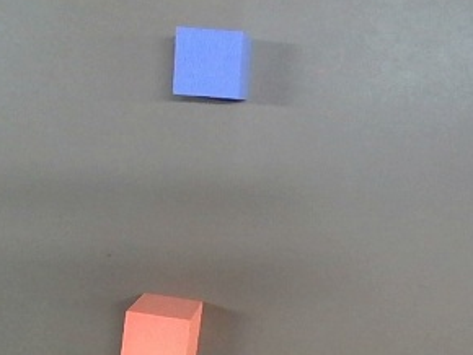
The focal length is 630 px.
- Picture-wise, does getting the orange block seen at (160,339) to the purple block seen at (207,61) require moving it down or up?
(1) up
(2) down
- (1) up
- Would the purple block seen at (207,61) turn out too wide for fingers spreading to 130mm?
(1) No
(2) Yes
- (1) No
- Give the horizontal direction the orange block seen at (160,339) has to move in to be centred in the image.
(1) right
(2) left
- (1) right
